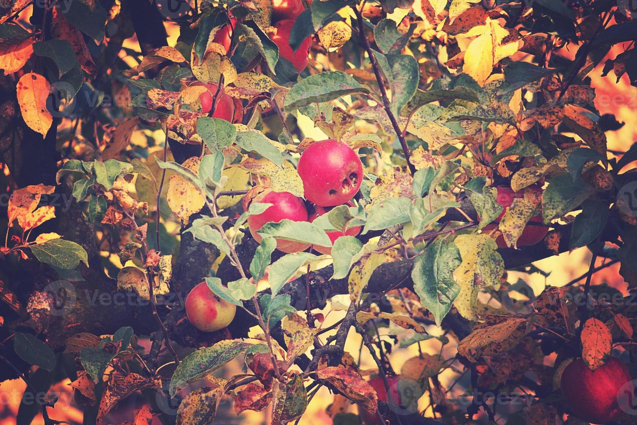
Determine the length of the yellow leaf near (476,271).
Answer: About 3.1 inches.
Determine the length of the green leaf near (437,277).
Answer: About 2.9 inches.
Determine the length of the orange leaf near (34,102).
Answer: About 3.0 inches.
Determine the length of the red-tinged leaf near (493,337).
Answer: About 3.3 inches.
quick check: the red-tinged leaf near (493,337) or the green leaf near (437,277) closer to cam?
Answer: The green leaf.
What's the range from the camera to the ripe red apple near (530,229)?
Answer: About 29.5 inches.
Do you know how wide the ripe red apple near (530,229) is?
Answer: About 3.0 inches.
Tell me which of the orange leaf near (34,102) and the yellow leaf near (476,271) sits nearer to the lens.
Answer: The yellow leaf.
